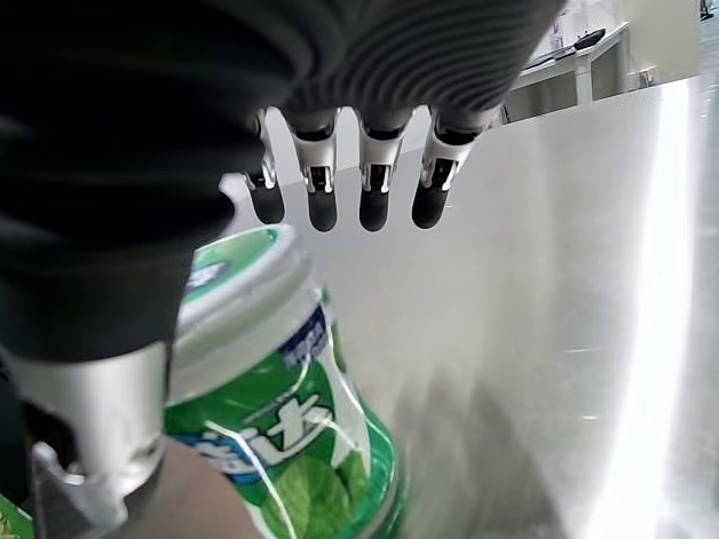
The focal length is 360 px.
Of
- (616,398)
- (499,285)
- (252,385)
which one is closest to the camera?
(252,385)

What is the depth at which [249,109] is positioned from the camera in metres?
0.056

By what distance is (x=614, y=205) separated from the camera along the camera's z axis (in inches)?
11.53

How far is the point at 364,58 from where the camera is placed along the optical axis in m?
0.069

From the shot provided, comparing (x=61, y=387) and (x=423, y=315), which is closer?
(x=61, y=387)

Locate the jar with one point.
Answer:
(283, 420)

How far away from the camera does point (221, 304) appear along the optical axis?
98 mm

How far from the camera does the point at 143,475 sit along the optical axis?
2.60 inches

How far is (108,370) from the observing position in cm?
5.7

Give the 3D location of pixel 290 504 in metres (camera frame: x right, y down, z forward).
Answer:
(-0.022, 0.075, 0.110)

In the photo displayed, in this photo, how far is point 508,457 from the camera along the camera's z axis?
0.494 ft

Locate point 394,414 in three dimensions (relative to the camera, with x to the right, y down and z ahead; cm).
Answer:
(1.9, 7.8, 19.0)

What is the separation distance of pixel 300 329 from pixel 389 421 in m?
0.109

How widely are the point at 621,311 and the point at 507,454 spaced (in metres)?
0.106

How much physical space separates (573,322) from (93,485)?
220mm

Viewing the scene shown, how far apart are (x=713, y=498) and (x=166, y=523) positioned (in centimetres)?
21.7

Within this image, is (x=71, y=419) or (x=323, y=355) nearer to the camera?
(x=71, y=419)

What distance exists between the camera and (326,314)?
0.114 metres
